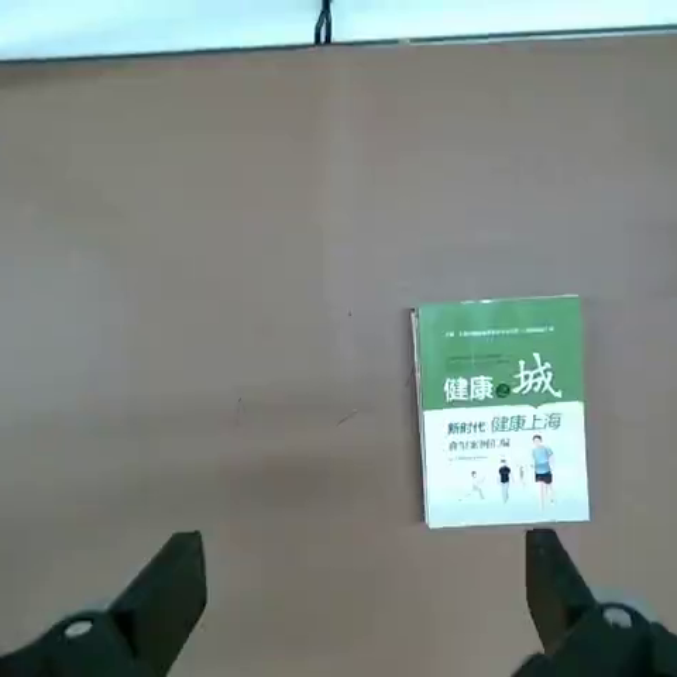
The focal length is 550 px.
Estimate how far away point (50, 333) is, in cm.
61.2
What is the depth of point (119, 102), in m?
0.61
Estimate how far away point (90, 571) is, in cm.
61.4
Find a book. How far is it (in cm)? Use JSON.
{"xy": [499, 363], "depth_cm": 58.2}
